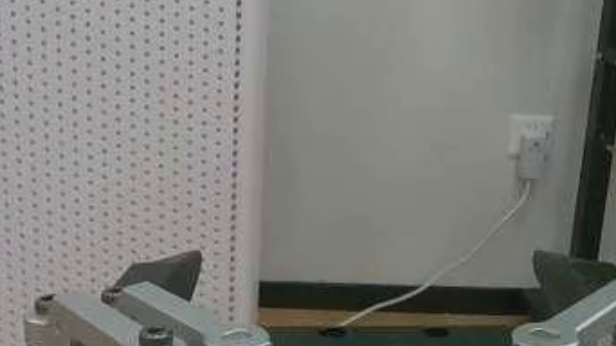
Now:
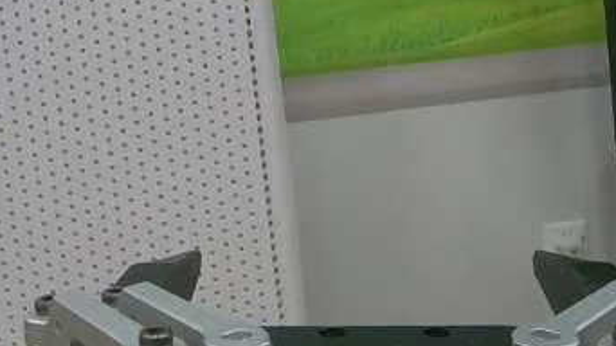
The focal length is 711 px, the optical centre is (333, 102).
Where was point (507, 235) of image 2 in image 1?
[474, 119]
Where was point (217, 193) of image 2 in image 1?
[188, 12]
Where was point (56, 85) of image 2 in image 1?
out of view
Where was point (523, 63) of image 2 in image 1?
out of view
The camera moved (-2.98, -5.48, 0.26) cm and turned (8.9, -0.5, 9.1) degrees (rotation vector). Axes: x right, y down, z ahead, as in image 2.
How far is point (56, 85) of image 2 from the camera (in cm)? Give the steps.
Same point in image 1: out of view, so can't triangulate
Depth by eye ≈ 79.6 cm
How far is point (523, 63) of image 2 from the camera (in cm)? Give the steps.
Same point in image 1: out of view, so can't triangulate
Depth by eye ≈ 135.6 cm
